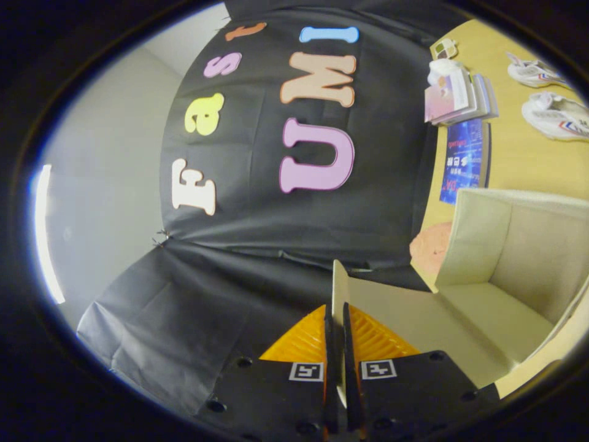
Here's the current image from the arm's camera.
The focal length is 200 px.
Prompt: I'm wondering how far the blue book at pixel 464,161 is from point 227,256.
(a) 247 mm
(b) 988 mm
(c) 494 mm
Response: b

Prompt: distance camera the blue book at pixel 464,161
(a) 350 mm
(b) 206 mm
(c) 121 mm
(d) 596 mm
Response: a

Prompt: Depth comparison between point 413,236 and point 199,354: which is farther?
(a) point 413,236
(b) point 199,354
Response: a

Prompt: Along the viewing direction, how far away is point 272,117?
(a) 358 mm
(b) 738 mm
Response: b

